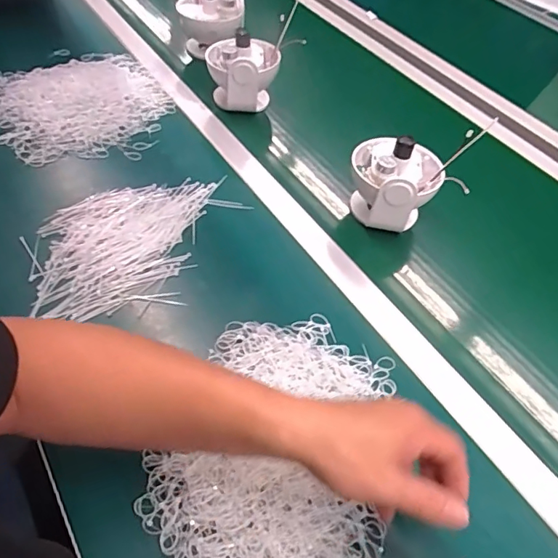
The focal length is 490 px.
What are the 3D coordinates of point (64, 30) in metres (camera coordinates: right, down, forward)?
(-0.447, -0.516, 1.011)

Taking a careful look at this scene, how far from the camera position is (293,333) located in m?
0.512

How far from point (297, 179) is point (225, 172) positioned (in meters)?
0.228

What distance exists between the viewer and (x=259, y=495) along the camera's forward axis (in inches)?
15.42

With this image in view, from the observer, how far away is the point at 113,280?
21.50 inches

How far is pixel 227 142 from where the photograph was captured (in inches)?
32.51

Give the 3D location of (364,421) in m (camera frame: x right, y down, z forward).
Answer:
(0.055, 0.092, 0.315)

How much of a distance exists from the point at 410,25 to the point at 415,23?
0.023 metres

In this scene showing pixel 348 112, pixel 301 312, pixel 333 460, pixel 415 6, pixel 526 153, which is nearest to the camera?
pixel 333 460

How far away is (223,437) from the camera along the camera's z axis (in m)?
0.320

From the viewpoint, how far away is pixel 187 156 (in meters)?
0.709

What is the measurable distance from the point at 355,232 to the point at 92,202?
0.348m

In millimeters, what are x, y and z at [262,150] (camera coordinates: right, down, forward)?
(-29, -231, 874)

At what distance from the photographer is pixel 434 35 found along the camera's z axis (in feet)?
6.218

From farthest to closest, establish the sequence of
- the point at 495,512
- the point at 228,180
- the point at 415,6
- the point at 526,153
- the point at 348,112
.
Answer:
the point at 415,6
the point at 348,112
the point at 526,153
the point at 228,180
the point at 495,512

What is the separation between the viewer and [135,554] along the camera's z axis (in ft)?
1.249

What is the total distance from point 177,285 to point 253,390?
10.14 inches

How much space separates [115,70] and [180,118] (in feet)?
0.490

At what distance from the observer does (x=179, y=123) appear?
0.763 meters

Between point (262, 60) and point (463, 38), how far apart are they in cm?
143.2

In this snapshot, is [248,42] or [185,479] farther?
[248,42]

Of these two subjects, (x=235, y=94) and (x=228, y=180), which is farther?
(x=235, y=94)

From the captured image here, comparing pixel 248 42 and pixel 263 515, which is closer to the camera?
pixel 263 515
